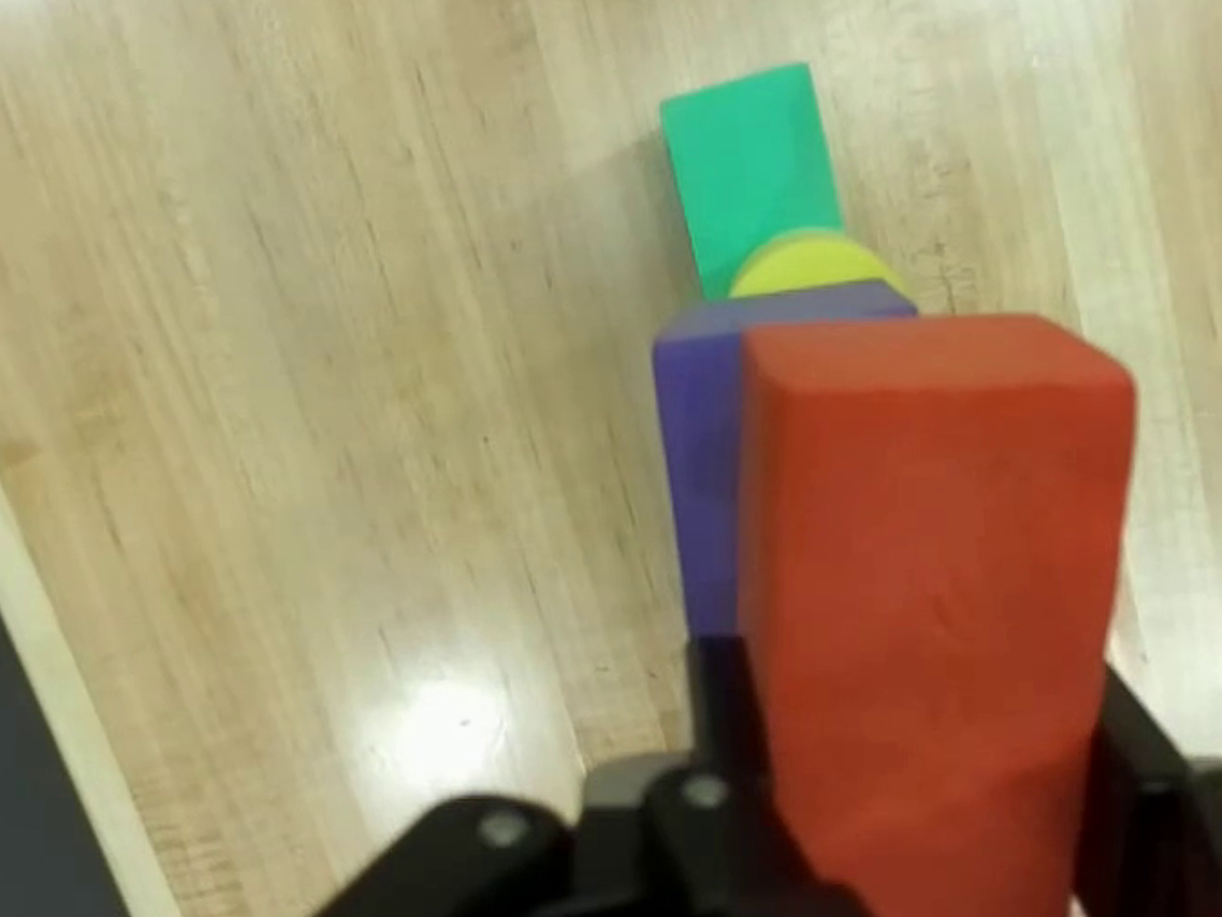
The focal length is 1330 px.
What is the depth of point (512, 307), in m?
0.410
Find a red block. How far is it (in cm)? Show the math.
Location: (934, 427)
Endpoints: (753, 663), (1103, 676)
Apparent span = sqrt((1103 - 753)**2 + (676 - 663)**2) = 350 px
Actual span ~ 3.6 cm
Distance = focal length * actual span / apparent span = 1330 * 3.6 / 350 = 13.7 cm
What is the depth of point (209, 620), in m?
0.447
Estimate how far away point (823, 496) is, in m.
0.130
